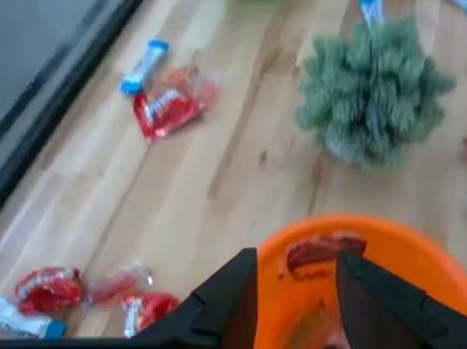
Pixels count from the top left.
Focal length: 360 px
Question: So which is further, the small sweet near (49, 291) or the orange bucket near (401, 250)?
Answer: The small sweet

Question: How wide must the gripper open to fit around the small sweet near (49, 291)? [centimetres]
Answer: 4.3 centimetres

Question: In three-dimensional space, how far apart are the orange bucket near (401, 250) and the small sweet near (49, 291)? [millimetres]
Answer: 321 millimetres

